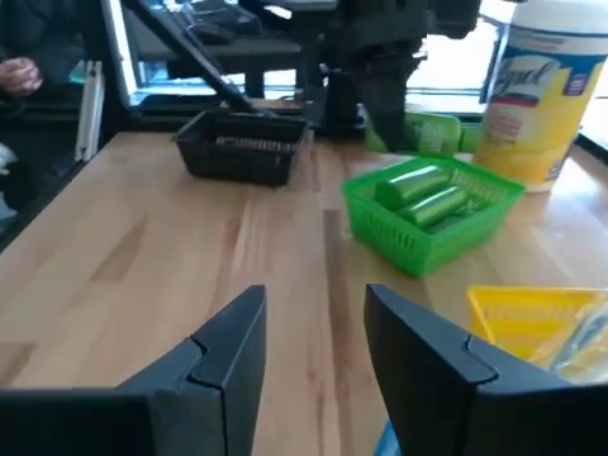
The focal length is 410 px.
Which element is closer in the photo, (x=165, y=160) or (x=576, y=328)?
(x=576, y=328)

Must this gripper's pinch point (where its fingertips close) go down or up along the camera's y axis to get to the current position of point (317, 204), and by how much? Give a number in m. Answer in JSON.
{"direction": "up", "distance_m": 0.046}

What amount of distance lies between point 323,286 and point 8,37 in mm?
1373

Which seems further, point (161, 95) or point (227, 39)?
point (227, 39)

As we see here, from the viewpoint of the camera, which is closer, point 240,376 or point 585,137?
point 240,376

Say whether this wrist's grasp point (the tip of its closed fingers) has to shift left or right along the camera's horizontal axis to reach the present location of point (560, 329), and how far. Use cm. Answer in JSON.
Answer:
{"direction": "right", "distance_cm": 16.3}

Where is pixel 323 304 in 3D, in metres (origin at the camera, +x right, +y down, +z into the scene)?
(0.016, 0.063, 0.343)

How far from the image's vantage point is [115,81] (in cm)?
59.4

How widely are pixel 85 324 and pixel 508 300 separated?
1.016 feet

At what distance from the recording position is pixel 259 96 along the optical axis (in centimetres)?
93.8

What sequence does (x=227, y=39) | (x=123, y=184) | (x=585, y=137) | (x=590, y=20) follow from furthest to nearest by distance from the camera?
(x=227, y=39), (x=585, y=137), (x=123, y=184), (x=590, y=20)

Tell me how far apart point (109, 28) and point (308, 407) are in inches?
22.09

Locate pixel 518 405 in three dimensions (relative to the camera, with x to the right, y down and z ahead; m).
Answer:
(0.025, 0.021, 0.050)

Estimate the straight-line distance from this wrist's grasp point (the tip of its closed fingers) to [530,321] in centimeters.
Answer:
23.7

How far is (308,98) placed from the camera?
0.72 meters

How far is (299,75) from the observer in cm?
93.8

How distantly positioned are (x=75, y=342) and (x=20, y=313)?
6.3 cm

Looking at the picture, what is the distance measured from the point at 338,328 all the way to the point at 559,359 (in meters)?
0.14

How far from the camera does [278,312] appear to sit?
334mm

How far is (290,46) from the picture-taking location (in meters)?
0.91

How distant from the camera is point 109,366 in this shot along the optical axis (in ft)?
0.92

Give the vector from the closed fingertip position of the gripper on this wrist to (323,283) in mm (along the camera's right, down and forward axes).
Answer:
(12, 30, 256)

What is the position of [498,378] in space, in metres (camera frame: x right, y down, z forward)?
(0.029, 0.022, 0.062)

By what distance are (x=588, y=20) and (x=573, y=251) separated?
0.733ft

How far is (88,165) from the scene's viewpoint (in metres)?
0.54

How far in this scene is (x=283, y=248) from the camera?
1.326 feet

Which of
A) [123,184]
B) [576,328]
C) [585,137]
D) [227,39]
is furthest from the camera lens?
[227,39]
